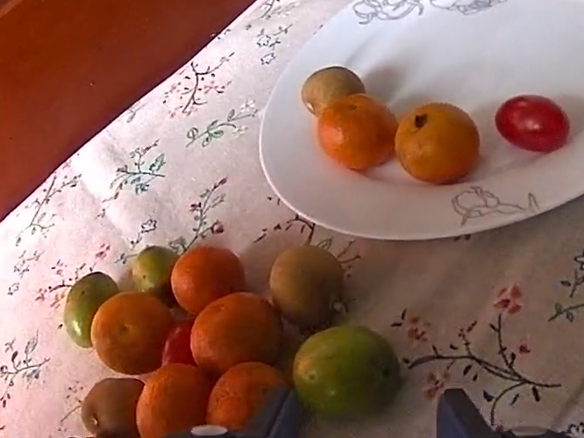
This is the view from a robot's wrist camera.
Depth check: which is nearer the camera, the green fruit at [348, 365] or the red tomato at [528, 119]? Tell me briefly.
It looks like the green fruit is nearer.

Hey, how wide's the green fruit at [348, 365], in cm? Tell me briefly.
That'd be about 3.3 cm.

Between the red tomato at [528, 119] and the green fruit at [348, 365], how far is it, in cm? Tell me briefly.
Looks like 10.8 cm.

